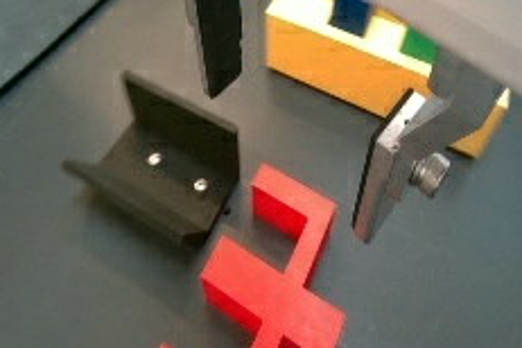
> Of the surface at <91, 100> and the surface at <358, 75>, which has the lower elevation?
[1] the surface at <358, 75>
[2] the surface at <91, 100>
[2] the surface at <91, 100>
